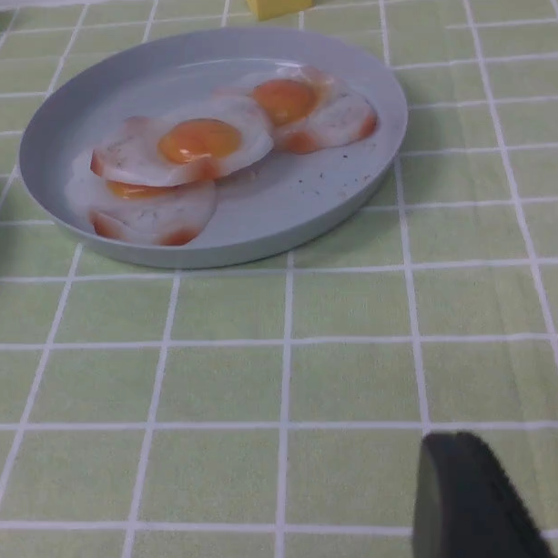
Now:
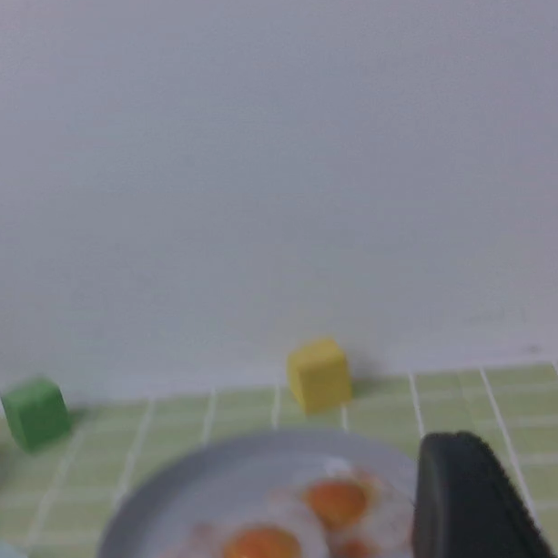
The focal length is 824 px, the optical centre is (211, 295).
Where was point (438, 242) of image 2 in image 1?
out of view
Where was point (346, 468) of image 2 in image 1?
[299, 70]
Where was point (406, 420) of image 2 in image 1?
[369, 24]
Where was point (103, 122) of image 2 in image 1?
out of view
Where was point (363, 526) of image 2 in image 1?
[311, 121]
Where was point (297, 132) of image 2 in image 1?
out of view
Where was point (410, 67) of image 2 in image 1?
out of view
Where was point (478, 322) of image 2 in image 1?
out of view
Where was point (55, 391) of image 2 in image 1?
out of view
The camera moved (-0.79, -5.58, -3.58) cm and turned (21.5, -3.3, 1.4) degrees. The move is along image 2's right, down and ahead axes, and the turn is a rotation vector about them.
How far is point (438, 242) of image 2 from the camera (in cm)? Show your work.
Same point in image 1: out of view, so can't triangulate
Estimated depth ≈ 56.3 cm
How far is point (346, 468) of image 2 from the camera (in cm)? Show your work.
Same point in image 1: (299, 70)
Lens distortion: small
Corrected for the turn = (299, 70) rotated by (-21.5, 3.3, -1.4) degrees = (343, 382)
Disparity in y = 382 − 468 = -86 px
Pixels from centre = 382 − 295 = 87 px
Depth = (focal length × move down − pixels from centre × move ahead) / disparity = (824 × (-5.58) − 87 × (-3.58)) / (-86) = (-4597.92 − (-311.46)) / (-86) = -4286.46 / (-86) = 49.8 cm
